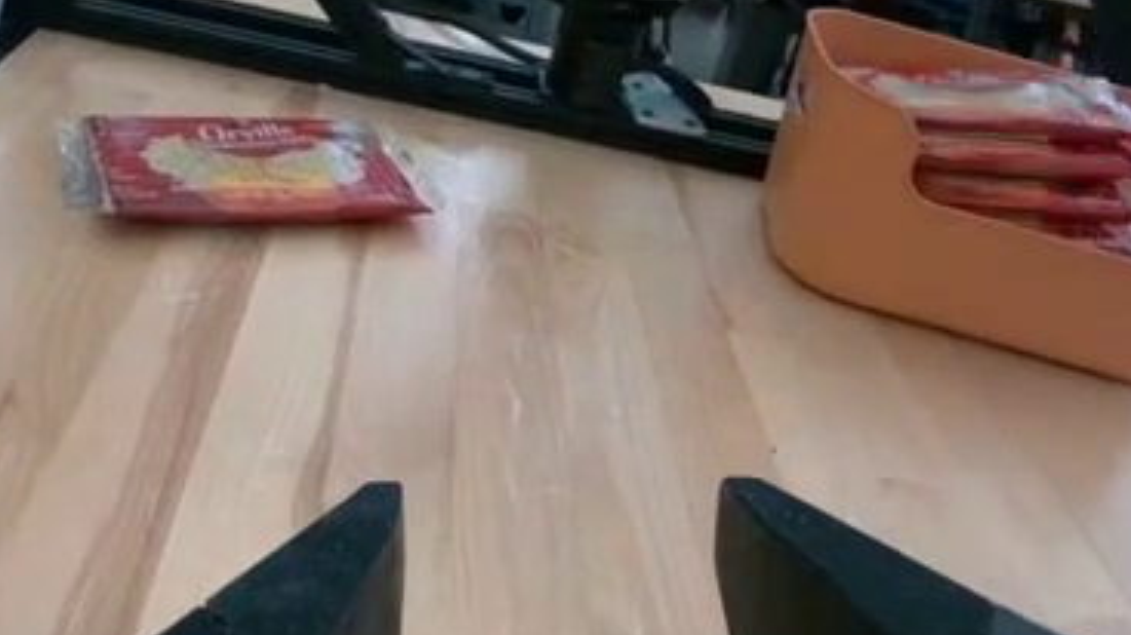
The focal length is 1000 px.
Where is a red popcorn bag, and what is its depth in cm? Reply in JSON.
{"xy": [164, 171], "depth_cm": 47.3}
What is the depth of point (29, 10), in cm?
60.2
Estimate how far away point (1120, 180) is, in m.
0.514
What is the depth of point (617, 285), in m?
0.514
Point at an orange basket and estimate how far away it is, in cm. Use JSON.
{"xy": [892, 251], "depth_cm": 51.6}
